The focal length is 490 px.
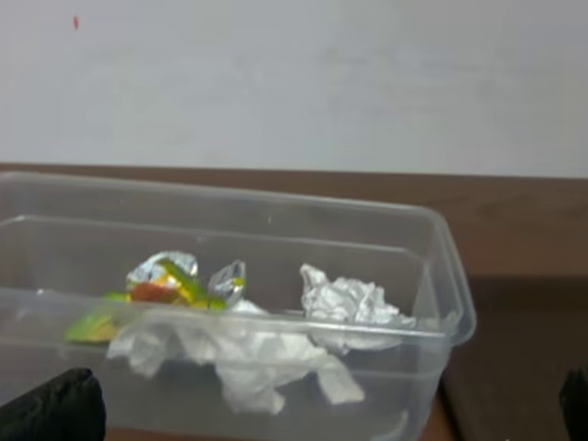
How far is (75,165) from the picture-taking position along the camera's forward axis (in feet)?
2.031

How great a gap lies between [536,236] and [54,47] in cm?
56.4

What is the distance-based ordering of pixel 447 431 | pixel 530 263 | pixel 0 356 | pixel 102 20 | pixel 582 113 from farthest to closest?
pixel 582 113
pixel 102 20
pixel 530 263
pixel 447 431
pixel 0 356

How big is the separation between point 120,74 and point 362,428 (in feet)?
1.561

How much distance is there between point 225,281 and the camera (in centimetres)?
32.8

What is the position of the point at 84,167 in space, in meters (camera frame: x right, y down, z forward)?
(-0.255, -0.065, 0.616)

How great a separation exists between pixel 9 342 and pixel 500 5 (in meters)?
0.564

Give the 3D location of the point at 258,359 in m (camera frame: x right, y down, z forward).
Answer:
(-0.017, 0.070, 0.247)

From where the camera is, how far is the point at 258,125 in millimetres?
600

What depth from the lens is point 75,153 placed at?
614 mm

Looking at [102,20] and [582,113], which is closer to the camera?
[102,20]

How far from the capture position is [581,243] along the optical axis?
489 mm

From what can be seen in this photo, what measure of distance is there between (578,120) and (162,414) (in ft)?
1.956

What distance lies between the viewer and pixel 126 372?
261 mm

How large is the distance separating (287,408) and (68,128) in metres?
0.476

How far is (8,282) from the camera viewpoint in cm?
36.4

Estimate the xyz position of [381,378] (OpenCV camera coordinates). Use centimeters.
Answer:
(4.5, 8.1, 24.7)

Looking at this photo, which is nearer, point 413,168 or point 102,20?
point 102,20

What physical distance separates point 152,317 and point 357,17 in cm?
43.4

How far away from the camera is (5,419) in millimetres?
76

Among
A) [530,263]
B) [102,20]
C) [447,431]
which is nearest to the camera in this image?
[447,431]

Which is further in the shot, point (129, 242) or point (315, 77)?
point (315, 77)

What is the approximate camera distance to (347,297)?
32.3cm
